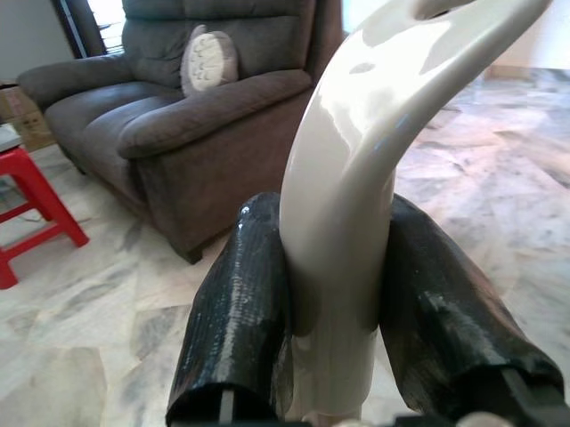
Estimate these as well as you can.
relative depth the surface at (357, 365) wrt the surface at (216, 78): -1.11 m
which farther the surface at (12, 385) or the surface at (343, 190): The surface at (12, 385)
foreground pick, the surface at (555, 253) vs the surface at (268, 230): The surface at (268, 230)
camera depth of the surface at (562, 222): 1.14 m
